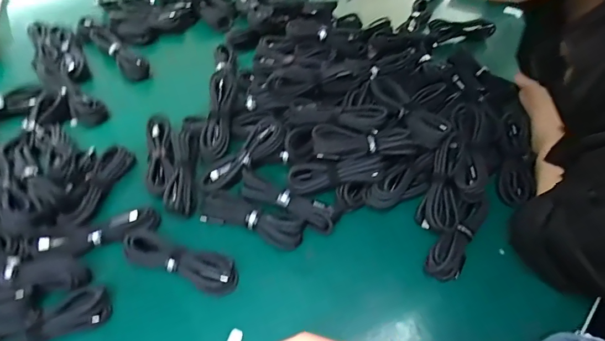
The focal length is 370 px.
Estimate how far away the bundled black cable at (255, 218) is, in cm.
38.2
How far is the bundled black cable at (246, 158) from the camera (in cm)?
41.2
